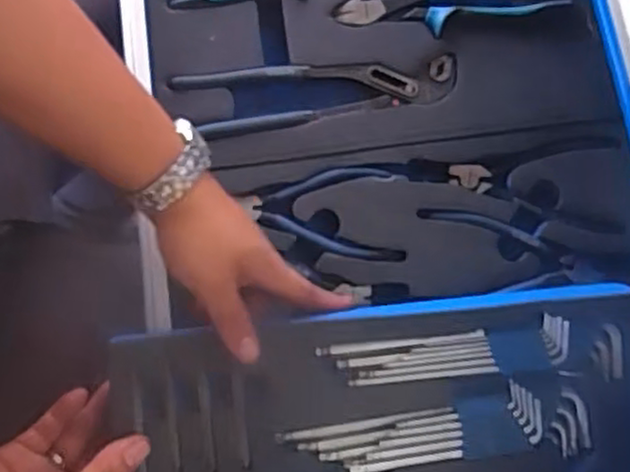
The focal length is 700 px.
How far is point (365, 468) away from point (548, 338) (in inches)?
6.24

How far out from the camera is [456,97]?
1.906 ft

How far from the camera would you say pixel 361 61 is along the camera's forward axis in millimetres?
579

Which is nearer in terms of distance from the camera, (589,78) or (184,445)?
(184,445)

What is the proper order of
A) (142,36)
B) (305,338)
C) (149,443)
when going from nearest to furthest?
(149,443) → (305,338) → (142,36)

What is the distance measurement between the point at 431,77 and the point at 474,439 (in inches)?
10.89

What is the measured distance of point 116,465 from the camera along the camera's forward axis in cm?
44.3

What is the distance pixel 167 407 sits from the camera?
0.47 meters

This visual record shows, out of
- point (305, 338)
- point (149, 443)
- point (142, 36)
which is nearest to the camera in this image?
point (149, 443)

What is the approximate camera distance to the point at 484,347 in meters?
0.53

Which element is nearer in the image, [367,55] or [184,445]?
[184,445]

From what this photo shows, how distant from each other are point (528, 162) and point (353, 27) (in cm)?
18.2

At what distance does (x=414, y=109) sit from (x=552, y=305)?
0.596ft

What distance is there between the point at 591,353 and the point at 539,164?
0.482 ft

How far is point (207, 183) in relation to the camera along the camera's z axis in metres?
0.46

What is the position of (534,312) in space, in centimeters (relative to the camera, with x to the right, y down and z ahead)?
(15.5, 5.1, 53.0)

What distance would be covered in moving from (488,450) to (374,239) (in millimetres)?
166

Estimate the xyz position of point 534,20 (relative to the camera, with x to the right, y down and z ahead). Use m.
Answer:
(0.183, -0.182, 0.581)

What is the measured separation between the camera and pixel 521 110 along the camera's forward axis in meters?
0.58

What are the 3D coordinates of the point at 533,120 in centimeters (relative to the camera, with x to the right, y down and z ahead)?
(17.8, -9.7, 58.1)

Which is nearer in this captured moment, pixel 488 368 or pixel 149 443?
pixel 149 443

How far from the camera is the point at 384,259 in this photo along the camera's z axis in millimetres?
566

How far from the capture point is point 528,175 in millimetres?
582
